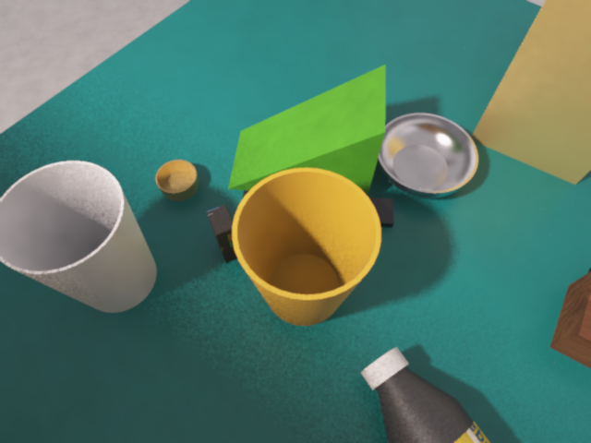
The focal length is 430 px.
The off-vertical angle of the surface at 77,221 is 5°.
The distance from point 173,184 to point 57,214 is 4.2 inches.
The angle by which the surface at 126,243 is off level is 85°.
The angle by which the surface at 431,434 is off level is 14°.
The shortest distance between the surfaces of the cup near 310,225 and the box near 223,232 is 0.8 inches.
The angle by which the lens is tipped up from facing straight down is 29°.
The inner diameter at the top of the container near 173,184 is 1.3 inches.
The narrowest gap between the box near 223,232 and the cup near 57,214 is 1.9 inches.
